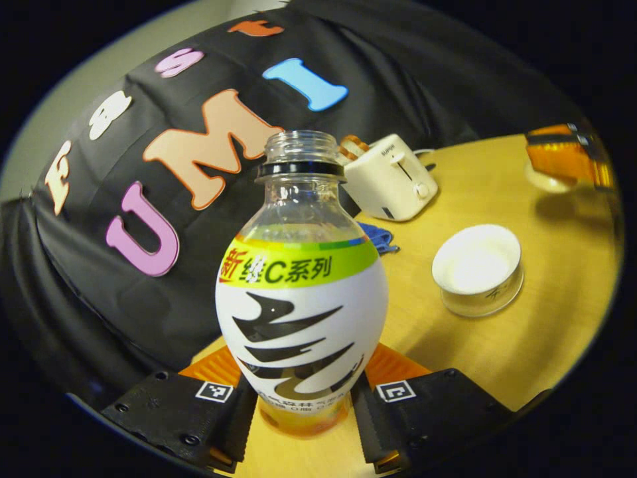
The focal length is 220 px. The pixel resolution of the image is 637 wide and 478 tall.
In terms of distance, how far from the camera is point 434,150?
2.188ft

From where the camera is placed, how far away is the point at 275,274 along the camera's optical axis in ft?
0.204

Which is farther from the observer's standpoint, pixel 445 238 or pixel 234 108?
pixel 234 108

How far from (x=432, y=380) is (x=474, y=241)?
6.95 inches

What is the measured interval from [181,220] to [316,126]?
598mm

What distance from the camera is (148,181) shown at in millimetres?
556

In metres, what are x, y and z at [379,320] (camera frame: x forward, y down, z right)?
(0.074, 0.036, 0.024)

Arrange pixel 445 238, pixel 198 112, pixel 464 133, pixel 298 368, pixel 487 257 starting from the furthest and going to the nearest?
pixel 464 133, pixel 198 112, pixel 445 238, pixel 487 257, pixel 298 368

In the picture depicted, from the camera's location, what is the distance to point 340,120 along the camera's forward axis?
643 millimetres

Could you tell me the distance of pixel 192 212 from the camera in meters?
0.630

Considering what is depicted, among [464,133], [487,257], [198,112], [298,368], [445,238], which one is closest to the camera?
[298,368]

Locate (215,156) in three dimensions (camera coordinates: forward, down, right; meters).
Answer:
(0.593, -0.312, -0.335)

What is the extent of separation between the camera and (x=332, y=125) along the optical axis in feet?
2.127

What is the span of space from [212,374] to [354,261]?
3.65 inches

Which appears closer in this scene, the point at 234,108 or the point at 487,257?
the point at 487,257

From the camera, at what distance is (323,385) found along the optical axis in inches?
2.59

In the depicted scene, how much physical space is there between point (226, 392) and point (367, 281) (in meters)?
0.079

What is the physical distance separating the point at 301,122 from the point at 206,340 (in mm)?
1053

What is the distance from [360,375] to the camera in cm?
8.0

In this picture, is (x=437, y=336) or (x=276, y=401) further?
(x=437, y=336)

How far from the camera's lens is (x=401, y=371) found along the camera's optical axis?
7.9 cm

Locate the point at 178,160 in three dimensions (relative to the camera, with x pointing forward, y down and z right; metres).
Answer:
(0.562, -0.306, -0.470)

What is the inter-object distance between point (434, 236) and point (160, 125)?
90.6cm
